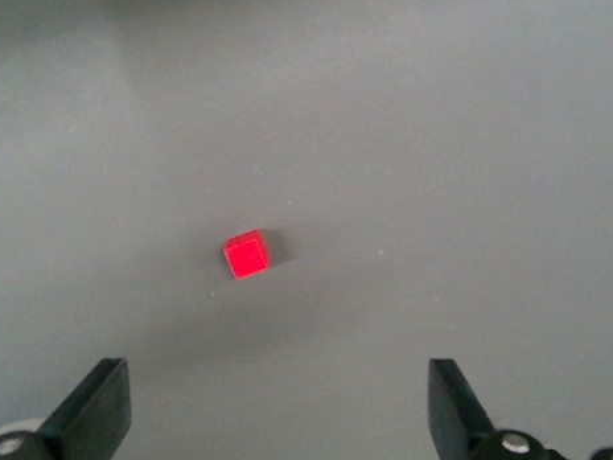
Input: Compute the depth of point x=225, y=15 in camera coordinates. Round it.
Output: About 50 centimetres from the camera.
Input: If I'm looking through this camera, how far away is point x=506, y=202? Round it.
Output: 55 centimetres.
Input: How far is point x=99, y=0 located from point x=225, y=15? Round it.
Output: Straight line: 12 centimetres.
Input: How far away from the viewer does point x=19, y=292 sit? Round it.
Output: It's roughly 57 centimetres from the lens.
